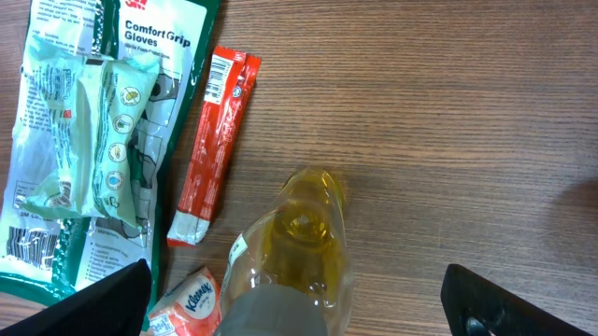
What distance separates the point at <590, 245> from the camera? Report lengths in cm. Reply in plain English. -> The camera sees the point at <590, 245> at a depth of 20.1 centimeters.
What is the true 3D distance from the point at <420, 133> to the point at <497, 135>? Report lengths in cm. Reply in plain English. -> The point at <420, 133> and the point at <497, 135> sit about 5.0 centimeters from each other.
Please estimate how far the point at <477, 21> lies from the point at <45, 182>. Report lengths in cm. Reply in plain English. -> From the point at <477, 21> to the point at <45, 182> it is 30.9 centimeters.
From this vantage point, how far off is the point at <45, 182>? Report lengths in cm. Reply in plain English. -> Seen from the camera, the point at <45, 182> lies at a depth of 20.7 centimeters.
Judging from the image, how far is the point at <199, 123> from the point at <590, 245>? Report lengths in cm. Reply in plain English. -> As the crow flies, the point at <199, 123> to the point at <590, 245> is 28.3 centimeters.
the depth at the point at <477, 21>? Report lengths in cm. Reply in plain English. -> The scene depth at the point at <477, 21> is 19.2 centimeters.
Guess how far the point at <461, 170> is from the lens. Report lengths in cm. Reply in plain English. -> The distance from the camera to the point at <461, 170> is 20.6 centimeters.
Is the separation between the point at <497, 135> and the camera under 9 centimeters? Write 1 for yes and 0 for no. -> 0
